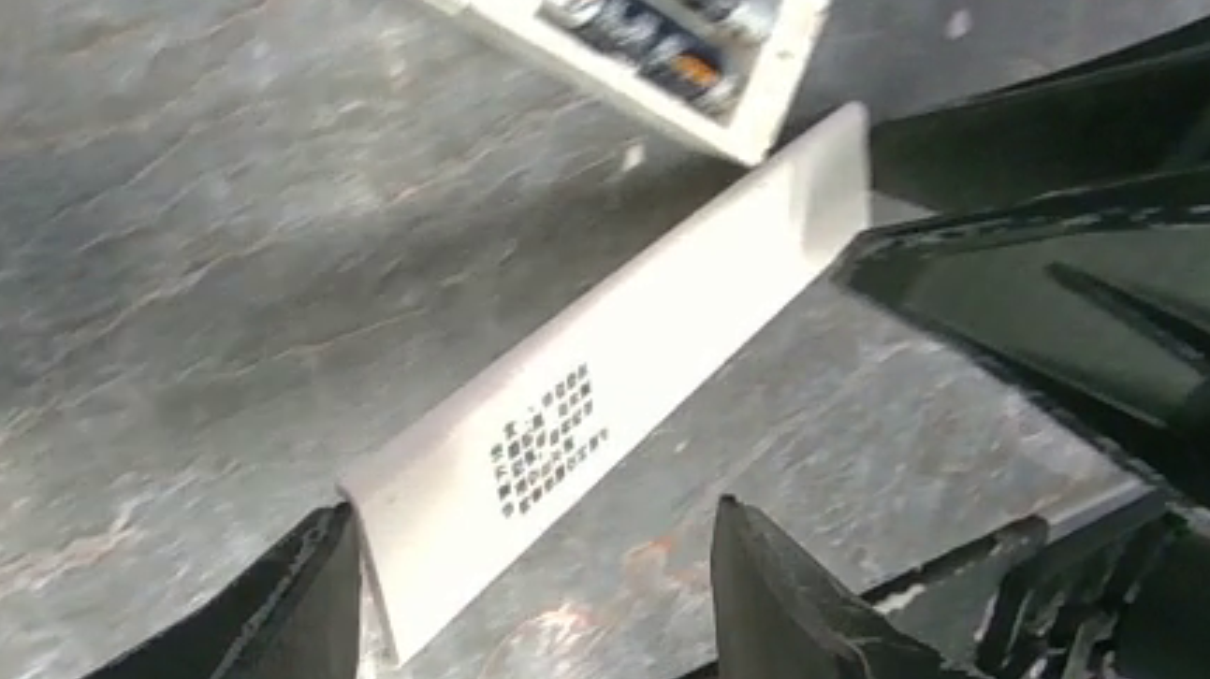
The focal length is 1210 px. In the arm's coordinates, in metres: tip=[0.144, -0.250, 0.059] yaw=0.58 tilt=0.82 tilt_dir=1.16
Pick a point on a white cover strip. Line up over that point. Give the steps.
White cover strip: at (489, 467)
Going straight down, the gripper lands at: (460, 495)
Offset right in the image ≈ 0.007 m
Offset up in the image ≈ 0.001 m
Image right, in the arm's axes = (cos(yaw), sin(yaw)) = (cos(0.58), sin(0.58)) = (0.836, 0.548)
Image up, in the arm's axes = (-sin(yaw), cos(yaw)) = (-0.548, 0.836)
Move = offset right · image right + offset up · image up = 0.007 · (0.836, 0.548) + 0.001 · (-0.548, 0.836) = (0.005, 0.005) m
Goal = tip + move = (0.144, -0.250) + (0.005, 0.005) = (0.149, -0.245) m
Distance to move = √(0.005² + 0.005²) = 0.007 m
Lined up to begin with (within 0.02 m)? 0.007 < 0.02, so yes
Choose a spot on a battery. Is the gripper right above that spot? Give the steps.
Battery: at (621, 26)
Going straight down, the gripper lands at: (460, 495)
Offset right in the image ≈ 0.039 m
Offset up in the image ≈ 0.054 m
Image right, in the arm's axes = (cos(yaw), sin(yaw)) = (cos(0.58), sin(0.58)) = (0.836, 0.548)
Image up, in the arm's axes = (-sin(yaw), cos(yaw)) = (-0.548, 0.836)
Move = offset right · image right + offset up · image up = 0.039 · (0.836, 0.548) + 0.054 · (-0.548, 0.836) = (0.003, 0.067) m
Goal = tip + move = (0.144, -0.250) + (0.003, 0.067) = (0.147, -0.183) m
Distance to move = √(0.003² + 0.067²) = 0.067 m
Lined up (within 0.02 m)? 0.067 ≥ 0.02, so no
